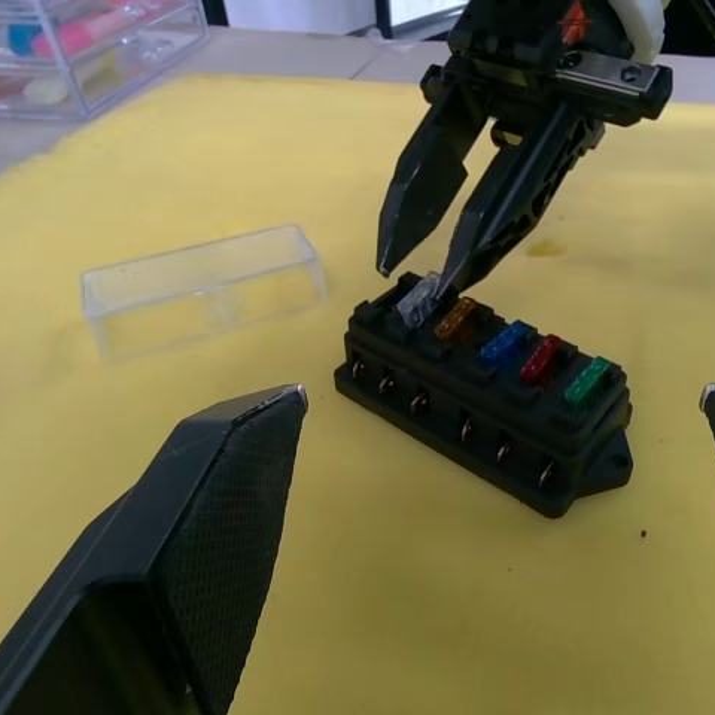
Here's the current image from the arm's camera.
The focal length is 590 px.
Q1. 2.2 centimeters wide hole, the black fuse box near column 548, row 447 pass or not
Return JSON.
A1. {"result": false}

